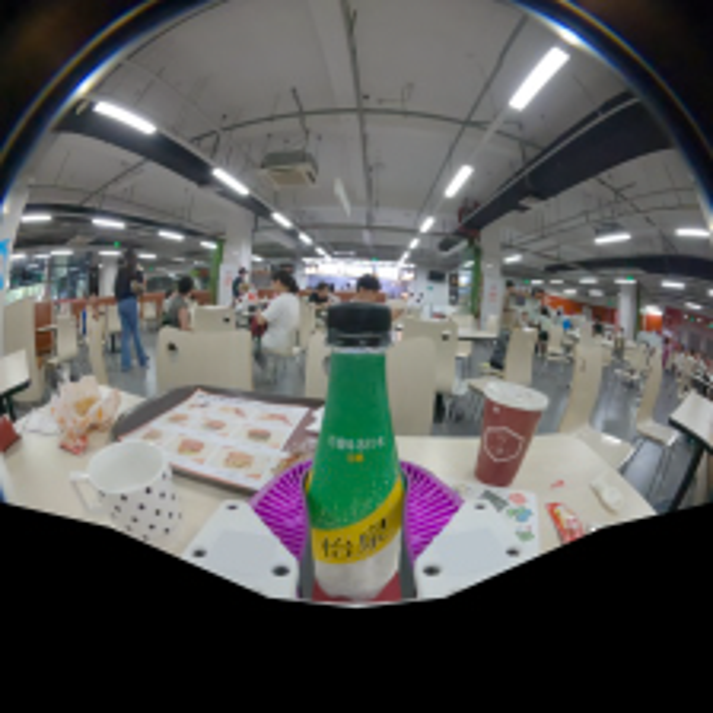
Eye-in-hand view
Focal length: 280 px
Say which is nearer to the lens: the green bottle at (354, 463) or the flat patterned tray at (218, 434).
Answer:
green bottle
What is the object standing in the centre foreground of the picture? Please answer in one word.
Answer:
Bottle
Give the 3D distance separating the red paper cup at (507, 431) and the flat patterned tray at (218, 434). Measure in inches. Just the number.
Answer:
16
From the camera, how far is the spot at (396, 224), in inches? Just the number.
Answer:
264
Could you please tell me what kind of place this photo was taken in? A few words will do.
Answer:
An indoor cafeteria or food court
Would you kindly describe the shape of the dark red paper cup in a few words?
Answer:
A cylinder tapering towards the base
